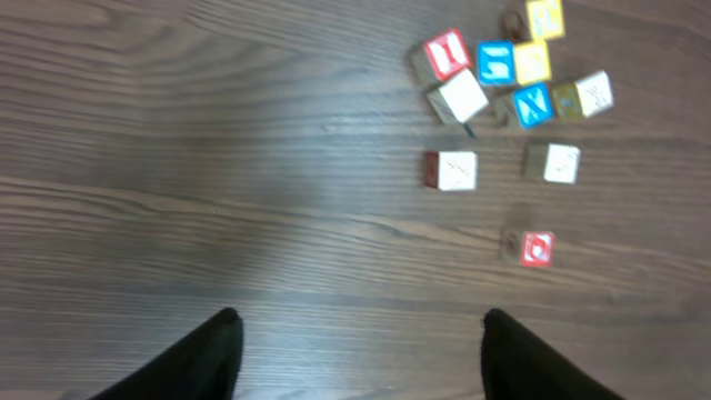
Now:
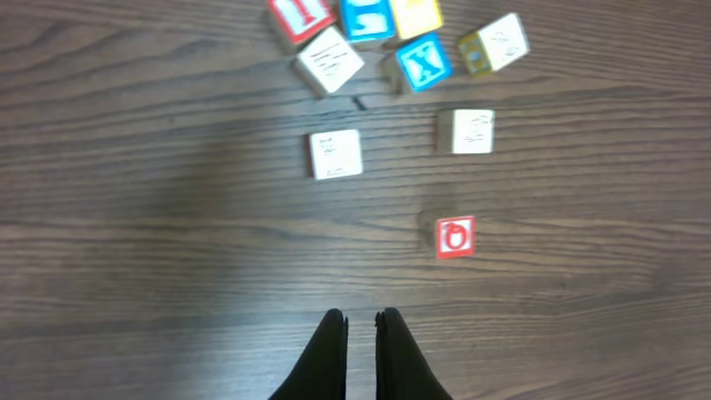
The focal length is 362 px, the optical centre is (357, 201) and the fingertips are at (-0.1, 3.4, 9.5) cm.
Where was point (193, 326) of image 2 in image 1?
[312, 301]
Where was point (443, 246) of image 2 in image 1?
[527, 255]
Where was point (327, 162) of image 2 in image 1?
[448, 177]
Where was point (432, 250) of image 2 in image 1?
[515, 258]
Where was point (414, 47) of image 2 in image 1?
[528, 92]
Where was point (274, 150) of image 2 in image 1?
[399, 161]
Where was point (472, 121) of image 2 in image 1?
[563, 155]
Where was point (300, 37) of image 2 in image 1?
[444, 74]
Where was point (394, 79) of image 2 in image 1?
[501, 115]
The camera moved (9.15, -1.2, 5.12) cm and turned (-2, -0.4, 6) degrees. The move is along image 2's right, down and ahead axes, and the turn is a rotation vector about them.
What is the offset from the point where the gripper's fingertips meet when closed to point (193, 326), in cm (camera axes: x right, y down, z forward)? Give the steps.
In image 1: (312, 301)
Lens distortion: small
With the camera's turn undone = (312, 301) rotated by (2, 0.4, -6) degrees = (325, 291)
Parallax in x = 325 - 193 = 132 px
Pixels from centre = 325 - 357 = -32 px
Depth = (focal length * move right - pixels from centre * move ahead) / parallax = (362 * 9.15 - (-32) * 5.12) / 132 = (3312.3 - (-163.84)) / 132 = 3476.14 / 132 = 26.3 cm
Right of the camera = (x - centre x) * depth / focal length = (193 - 357) * 26.3 / 362 = -11.9 cm
Down from the camera = (y - centre y) * depth / focal length = (326 - 201) * 26.3 / 362 = 9.1 cm
From the fingertips = (right, down, depth) - fingertips = (-11.9, 9.1, 26.3) - (-0.1, 3.4, 9.5) = (-11.8, 5.7, 16.8) cm
Between the fingers? no
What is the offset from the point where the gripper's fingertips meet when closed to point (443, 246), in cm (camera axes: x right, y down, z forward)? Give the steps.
In image 1: (527, 255)
Lens distortion: small
With the camera's turn undone = (527, 255) rotated by (2, 0.4, -6) degrees = (534, 224)
Parallax in x = 534 - 443 = 91 px
Pixels from centre = 534 - 357 = 177 px
Depth = (focal length * move right - pixels from centre * move ahead) / parallax = (362 * 9.15 - 177 * 5.12) / 91 = (3312.3 - 906.24) / 91 = 2406.06 / 91 = 26.4 cm
Right of the camera = (x - centre x) * depth / focal length = (443 - 357) * 26.4 / 362 = 6.3 cm
Down from the camera = (y - centre y) * depth / focal length = (246 - 201) * 26.4 / 362 = 3.3 cm
From the fingertips = (right, down, depth) - fingertips = (6.3, 3.3, 26.4) - (-0.1, 3.4, 9.5) = (6.4, -0.1, 16.9) cm
Between the fingers? no
